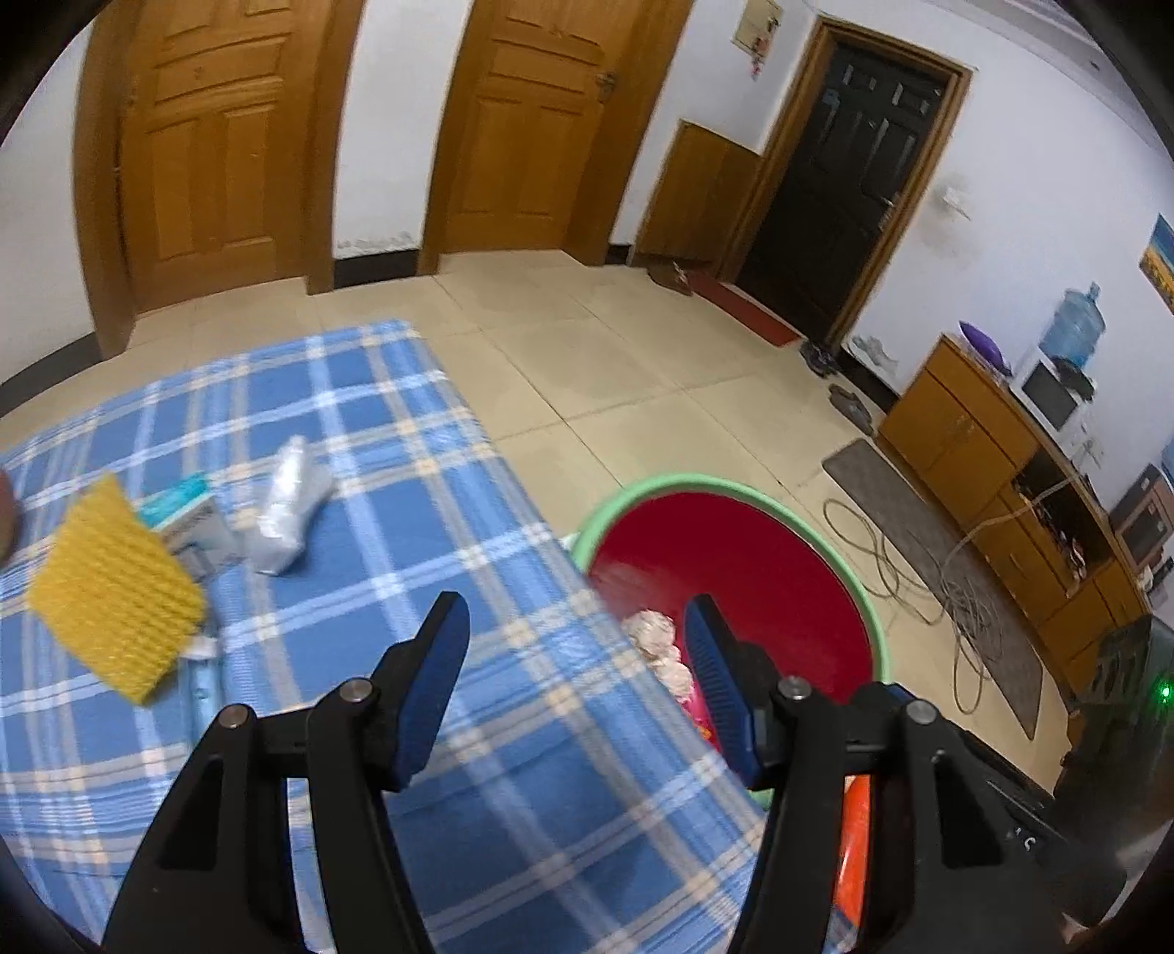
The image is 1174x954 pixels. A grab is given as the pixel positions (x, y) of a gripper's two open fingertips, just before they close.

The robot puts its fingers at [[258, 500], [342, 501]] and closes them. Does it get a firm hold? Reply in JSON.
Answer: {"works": true}

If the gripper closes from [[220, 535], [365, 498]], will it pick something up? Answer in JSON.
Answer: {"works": false, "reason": "blocked"}

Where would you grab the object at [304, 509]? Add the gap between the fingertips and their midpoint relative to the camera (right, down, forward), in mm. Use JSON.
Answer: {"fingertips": [[257, 509], [334, 518]], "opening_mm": 48, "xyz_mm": [-151, 15, 203]}

